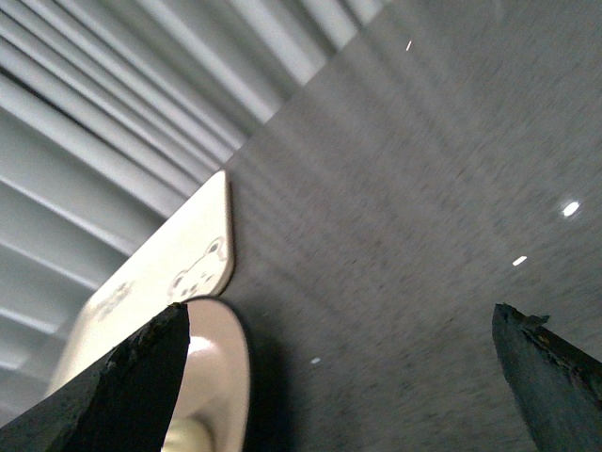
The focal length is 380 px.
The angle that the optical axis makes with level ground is 30 deg.
